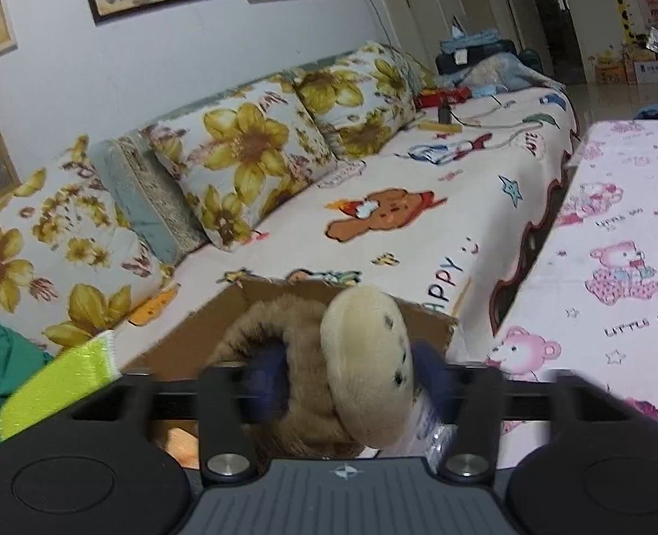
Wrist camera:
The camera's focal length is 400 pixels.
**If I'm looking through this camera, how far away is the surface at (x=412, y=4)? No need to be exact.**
238 centimeters, roughly.

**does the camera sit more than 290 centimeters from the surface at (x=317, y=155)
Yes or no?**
no

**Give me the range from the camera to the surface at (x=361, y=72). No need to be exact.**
It's 133 centimeters away.

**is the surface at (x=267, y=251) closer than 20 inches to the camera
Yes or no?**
no

